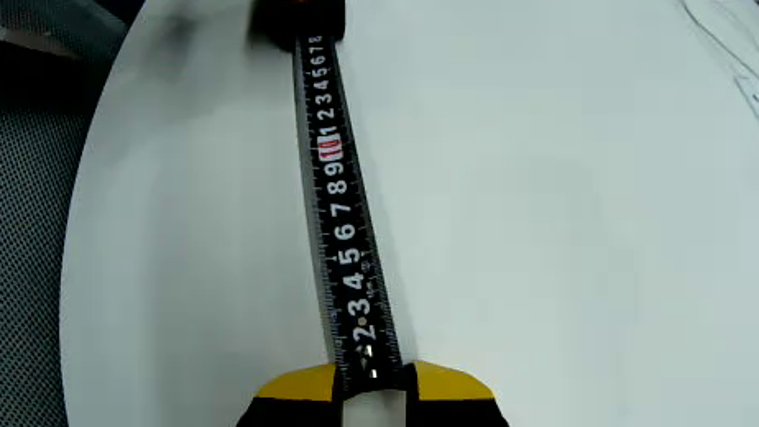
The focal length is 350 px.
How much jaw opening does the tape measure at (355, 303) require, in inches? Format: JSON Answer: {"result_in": 0.9}
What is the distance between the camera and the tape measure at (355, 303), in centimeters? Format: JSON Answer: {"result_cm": 11.4}
